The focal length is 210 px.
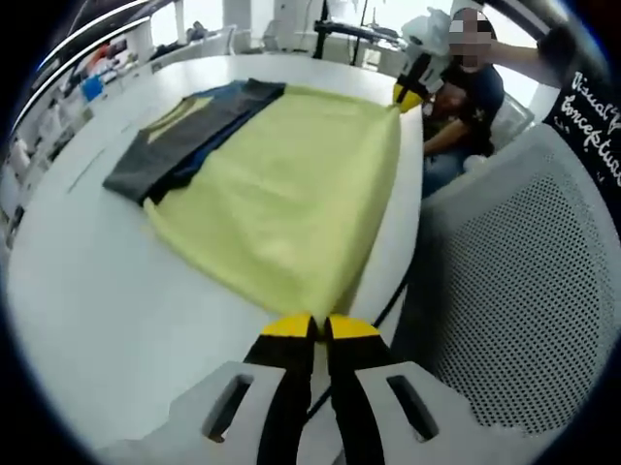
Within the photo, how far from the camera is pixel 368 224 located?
16.7 centimetres

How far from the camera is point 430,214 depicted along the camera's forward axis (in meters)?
0.206

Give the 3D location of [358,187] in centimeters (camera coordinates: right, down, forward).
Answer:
(3.7, -3.8, 18.3)

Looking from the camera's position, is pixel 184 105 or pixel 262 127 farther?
pixel 184 105

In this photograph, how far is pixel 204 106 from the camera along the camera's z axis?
269 millimetres

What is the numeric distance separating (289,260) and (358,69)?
610 mm

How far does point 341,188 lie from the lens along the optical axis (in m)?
0.187

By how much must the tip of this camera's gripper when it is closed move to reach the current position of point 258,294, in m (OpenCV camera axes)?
(-0.038, -0.006, 0.007)

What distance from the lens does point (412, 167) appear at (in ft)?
0.758

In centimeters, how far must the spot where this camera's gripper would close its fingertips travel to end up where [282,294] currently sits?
2.3

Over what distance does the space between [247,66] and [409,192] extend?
56.7 centimetres

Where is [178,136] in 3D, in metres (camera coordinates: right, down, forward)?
(-0.196, -0.130, 0.219)

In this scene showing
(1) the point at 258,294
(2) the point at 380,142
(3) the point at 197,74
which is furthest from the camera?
(3) the point at 197,74

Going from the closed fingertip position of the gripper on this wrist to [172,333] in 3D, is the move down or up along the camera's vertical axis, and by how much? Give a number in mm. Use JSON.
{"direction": "down", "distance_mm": 27}

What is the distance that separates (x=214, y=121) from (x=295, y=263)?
0.796ft

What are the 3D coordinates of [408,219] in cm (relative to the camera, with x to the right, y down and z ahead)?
(8.7, -0.9, 18.7)

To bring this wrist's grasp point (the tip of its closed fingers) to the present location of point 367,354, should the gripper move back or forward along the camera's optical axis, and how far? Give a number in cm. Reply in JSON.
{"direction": "back", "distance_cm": 5.3}

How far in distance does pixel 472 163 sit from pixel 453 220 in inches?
25.45

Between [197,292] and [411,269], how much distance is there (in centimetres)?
17.2

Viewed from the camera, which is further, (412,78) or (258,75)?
(258,75)

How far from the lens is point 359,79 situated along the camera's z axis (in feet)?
1.316

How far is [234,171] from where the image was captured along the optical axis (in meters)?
0.192

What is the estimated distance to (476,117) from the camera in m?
0.501

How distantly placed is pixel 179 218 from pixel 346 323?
16.5 centimetres

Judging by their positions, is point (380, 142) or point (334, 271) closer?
point (334, 271)

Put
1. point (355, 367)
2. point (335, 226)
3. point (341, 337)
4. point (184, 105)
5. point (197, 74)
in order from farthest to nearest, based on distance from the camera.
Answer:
point (197, 74), point (184, 105), point (335, 226), point (341, 337), point (355, 367)

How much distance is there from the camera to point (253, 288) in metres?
0.133
